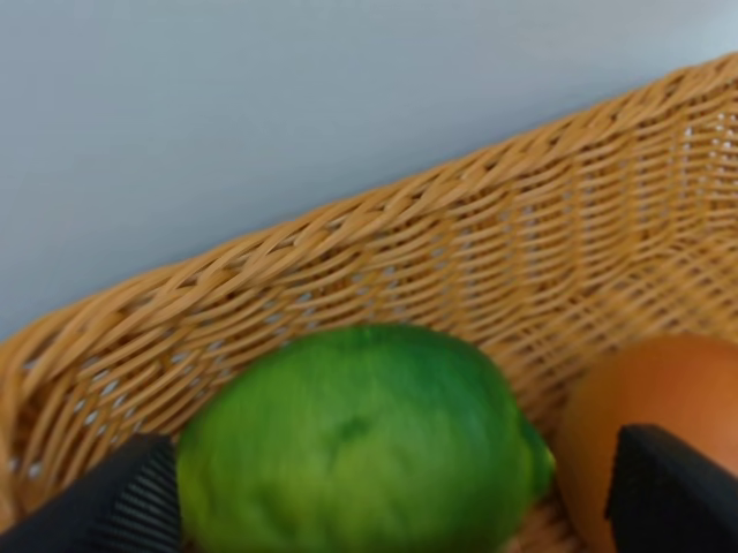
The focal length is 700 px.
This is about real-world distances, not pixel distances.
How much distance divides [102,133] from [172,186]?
3.0 centimetres

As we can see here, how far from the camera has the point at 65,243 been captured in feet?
0.739

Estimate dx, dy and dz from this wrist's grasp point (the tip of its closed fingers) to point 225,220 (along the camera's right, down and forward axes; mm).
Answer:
(-56, -52, 121)

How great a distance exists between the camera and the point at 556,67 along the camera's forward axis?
0.864 feet

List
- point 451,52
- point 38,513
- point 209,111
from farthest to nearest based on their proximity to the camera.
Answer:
point 451,52, point 209,111, point 38,513

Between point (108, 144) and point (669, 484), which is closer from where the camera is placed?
point (669, 484)

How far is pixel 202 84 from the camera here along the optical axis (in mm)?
204

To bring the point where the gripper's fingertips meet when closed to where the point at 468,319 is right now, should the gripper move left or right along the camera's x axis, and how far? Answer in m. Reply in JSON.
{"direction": "right", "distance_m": 0.030}

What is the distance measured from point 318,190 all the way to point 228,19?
76 millimetres

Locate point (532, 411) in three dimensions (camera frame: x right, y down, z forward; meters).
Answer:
(0.053, 0.044, 0.235)

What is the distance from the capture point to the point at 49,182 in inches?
8.13

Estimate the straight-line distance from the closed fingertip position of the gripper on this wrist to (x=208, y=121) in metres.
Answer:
0.131

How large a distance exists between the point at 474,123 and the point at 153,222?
0.399ft

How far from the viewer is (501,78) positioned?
0.836 feet

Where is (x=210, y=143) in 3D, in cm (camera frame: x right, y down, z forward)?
(-5.1, -4.3, 22.0)

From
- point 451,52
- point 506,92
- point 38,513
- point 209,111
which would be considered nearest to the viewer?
point 38,513

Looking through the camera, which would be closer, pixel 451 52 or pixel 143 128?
pixel 143 128

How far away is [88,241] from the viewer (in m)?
0.228

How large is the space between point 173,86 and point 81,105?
0.083ft

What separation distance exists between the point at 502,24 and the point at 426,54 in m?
0.030

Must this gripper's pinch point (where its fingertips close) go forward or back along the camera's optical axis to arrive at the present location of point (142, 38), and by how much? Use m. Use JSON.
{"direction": "forward", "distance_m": 0.062}

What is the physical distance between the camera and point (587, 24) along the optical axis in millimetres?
254

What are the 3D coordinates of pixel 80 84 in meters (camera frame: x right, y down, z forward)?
(-0.078, -0.052, 0.188)

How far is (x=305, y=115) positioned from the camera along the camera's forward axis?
0.747 feet

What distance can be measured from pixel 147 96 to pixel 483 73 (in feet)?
0.383

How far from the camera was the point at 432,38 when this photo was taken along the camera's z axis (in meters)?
0.229

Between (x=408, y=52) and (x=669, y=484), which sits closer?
(x=669, y=484)
